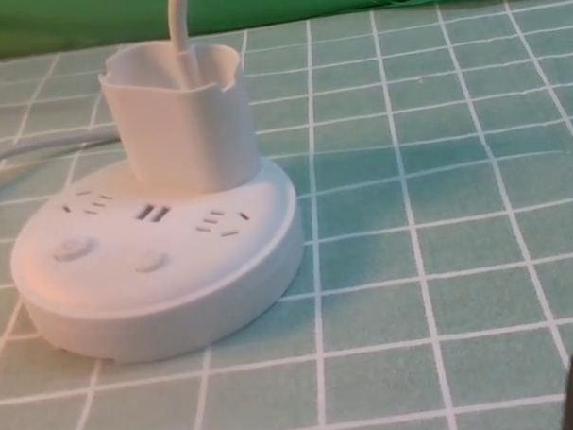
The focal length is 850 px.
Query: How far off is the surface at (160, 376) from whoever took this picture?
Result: 36.0 centimeters
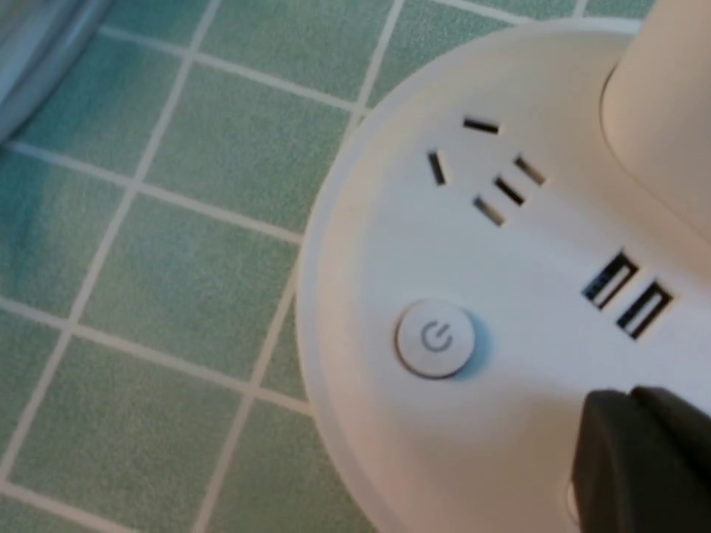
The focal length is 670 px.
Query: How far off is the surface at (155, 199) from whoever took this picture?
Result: 17.1 centimeters
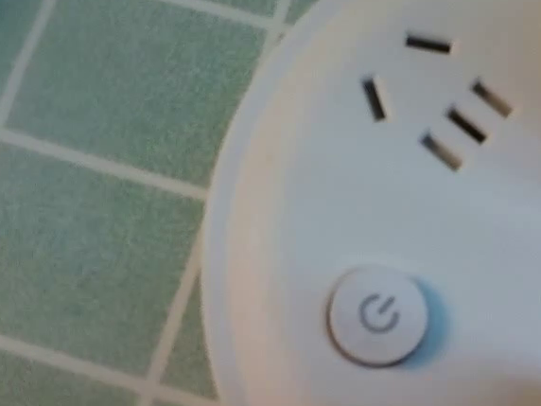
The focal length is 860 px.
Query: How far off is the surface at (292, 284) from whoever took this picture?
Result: 13.4 centimeters
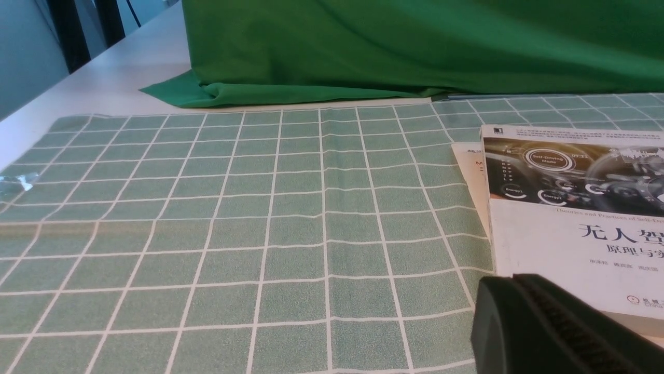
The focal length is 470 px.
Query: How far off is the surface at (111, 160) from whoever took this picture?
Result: 44.8 centimeters
